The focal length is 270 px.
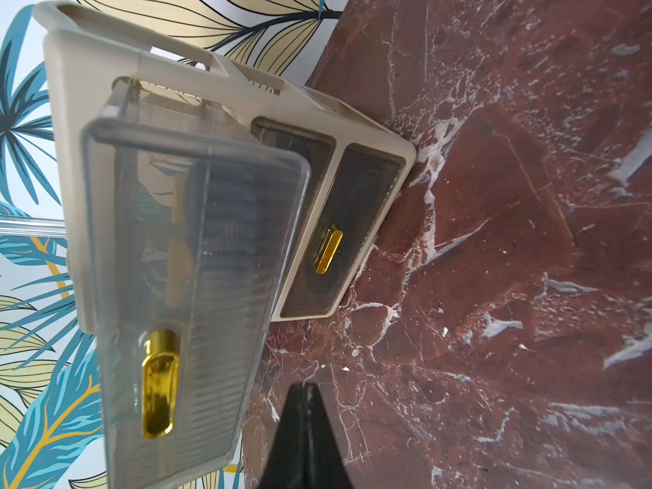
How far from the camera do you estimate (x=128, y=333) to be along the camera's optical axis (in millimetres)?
91

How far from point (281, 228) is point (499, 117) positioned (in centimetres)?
18.4

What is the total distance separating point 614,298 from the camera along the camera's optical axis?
15.2cm

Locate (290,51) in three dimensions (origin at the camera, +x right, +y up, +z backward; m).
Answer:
(-0.059, 0.292, -0.437)

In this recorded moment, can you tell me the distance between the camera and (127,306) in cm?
8.7

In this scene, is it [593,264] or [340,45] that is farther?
[340,45]

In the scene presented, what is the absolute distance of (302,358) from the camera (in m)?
0.416

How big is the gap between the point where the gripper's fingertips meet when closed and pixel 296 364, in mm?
360

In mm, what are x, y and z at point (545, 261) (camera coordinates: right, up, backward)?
(129, -9, -176)

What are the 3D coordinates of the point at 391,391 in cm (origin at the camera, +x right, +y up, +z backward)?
(6.1, -13.0, -27.0)

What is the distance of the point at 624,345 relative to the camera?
0.149m

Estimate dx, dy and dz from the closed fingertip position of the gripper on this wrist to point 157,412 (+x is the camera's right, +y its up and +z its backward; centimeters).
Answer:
(-5.8, -1.3, -0.8)

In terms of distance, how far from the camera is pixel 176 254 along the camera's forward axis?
88 millimetres

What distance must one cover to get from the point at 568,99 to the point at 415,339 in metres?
0.186

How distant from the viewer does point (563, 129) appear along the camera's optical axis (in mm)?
172

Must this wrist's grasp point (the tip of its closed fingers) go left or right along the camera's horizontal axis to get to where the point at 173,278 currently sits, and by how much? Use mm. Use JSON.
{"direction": "left", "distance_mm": 45}

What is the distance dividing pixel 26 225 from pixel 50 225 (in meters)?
0.048

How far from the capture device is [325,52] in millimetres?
406

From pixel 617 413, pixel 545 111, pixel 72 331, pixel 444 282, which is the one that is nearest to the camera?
pixel 617 413

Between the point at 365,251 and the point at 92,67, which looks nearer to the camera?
the point at 92,67

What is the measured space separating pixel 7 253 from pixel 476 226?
959 millimetres

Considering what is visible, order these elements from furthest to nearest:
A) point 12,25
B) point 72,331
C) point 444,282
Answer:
point 72,331, point 12,25, point 444,282

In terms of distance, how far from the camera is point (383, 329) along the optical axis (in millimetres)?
281

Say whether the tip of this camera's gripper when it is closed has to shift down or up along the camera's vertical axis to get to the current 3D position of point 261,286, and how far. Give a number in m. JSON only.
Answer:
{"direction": "up", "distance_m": 0.033}

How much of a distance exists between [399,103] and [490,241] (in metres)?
0.155

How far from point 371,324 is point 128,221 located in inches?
10.19

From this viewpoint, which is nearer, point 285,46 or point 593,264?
point 593,264
